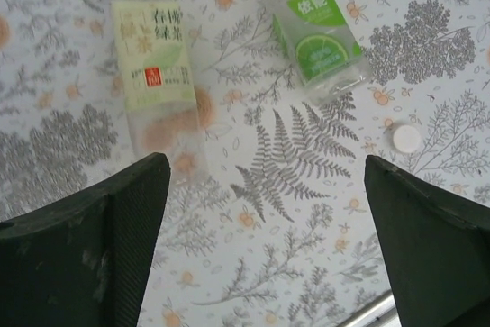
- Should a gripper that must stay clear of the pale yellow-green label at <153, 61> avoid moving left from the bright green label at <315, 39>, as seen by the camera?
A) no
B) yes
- B)
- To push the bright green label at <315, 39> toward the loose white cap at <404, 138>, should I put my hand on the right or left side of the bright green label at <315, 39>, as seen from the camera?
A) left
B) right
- A)
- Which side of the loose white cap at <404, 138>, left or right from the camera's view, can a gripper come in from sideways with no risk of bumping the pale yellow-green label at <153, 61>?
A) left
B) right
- B)
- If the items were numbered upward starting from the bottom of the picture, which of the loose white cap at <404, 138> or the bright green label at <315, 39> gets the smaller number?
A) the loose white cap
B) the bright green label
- A)
